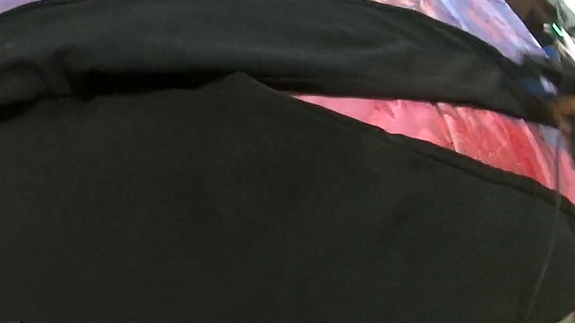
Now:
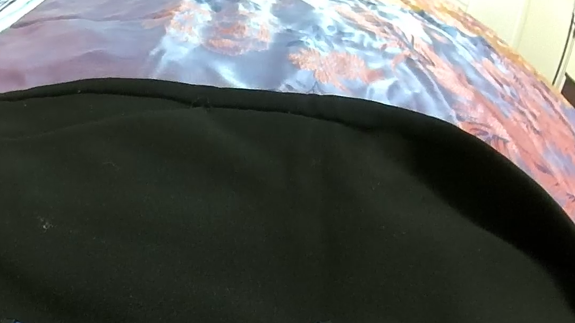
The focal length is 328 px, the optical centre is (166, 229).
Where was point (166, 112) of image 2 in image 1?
[57, 6]
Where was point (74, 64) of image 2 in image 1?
out of view
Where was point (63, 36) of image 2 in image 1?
out of view
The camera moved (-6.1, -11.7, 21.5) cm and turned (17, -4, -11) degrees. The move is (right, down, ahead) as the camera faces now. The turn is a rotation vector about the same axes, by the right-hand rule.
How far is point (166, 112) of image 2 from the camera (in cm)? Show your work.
Same point in image 1: (57, 6)
Lens distortion: too large to triangulate
Depth ≈ 15.8 cm
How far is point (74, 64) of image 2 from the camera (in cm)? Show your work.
Same point in image 1: out of view, so can't triangulate
Depth ≈ 20.6 cm
